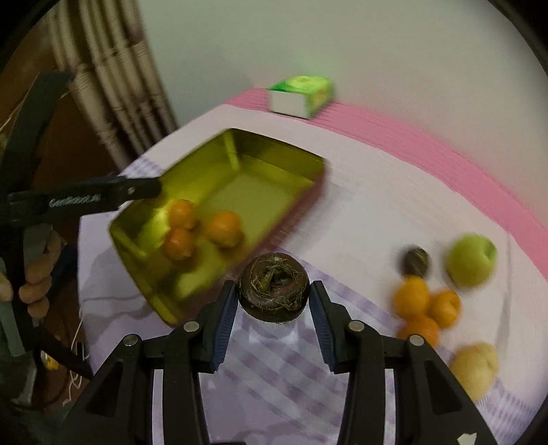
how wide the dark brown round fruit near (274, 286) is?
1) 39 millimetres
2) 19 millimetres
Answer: 1
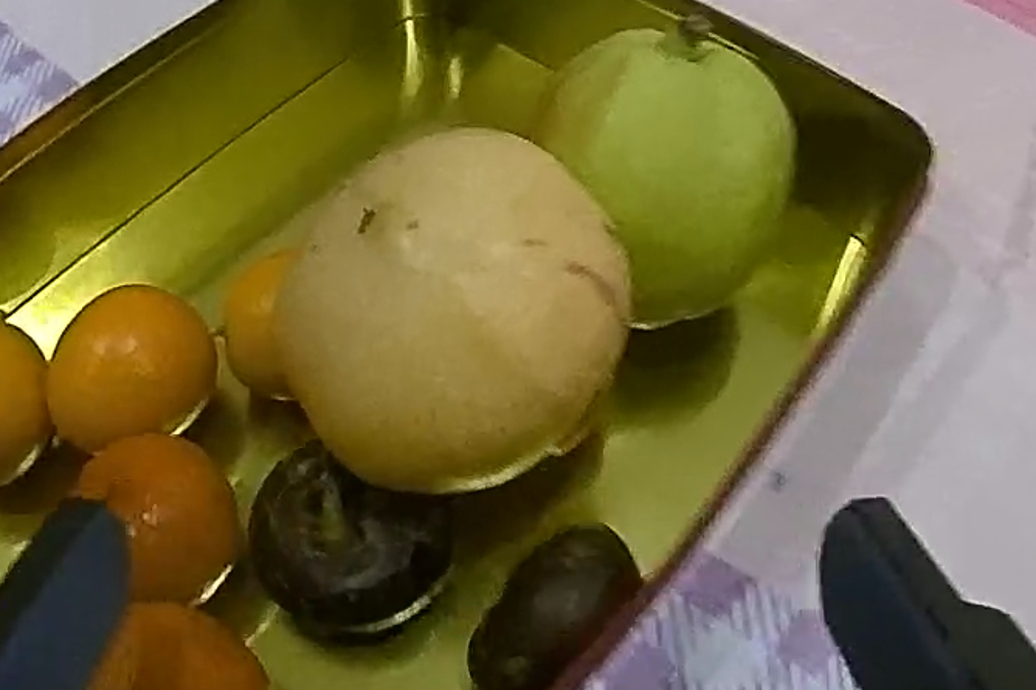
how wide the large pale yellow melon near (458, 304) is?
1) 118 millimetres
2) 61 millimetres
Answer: 2
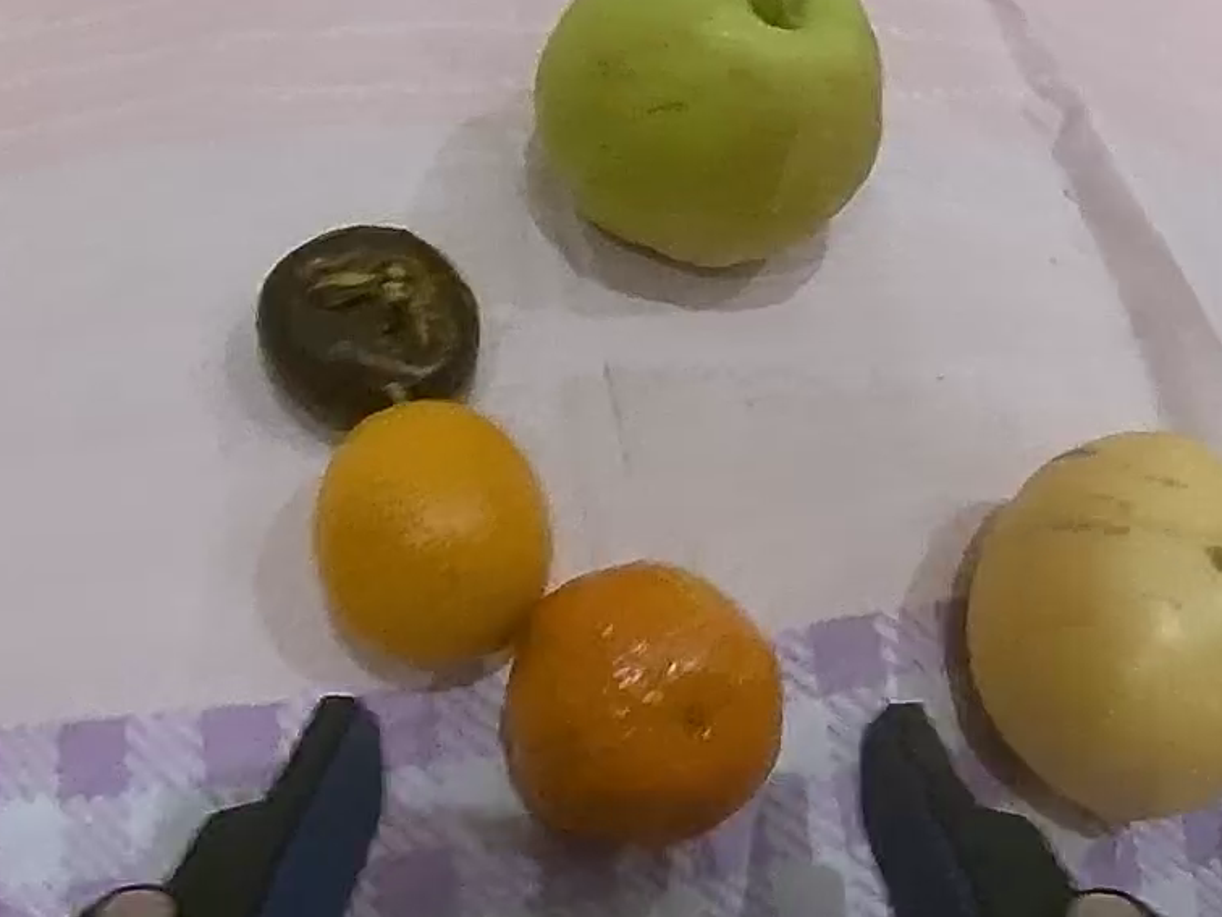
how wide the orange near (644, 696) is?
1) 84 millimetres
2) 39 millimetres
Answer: 2
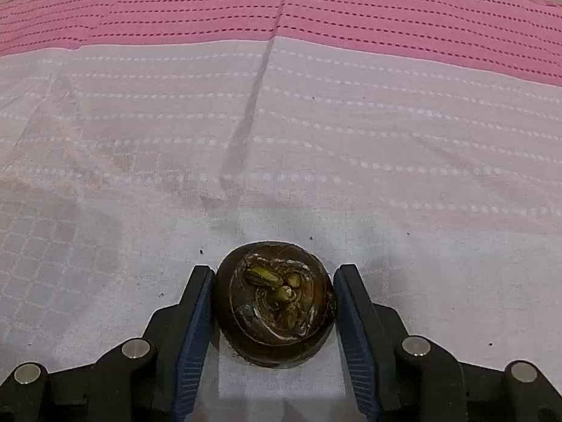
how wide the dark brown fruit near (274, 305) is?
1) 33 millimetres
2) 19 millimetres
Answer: 1
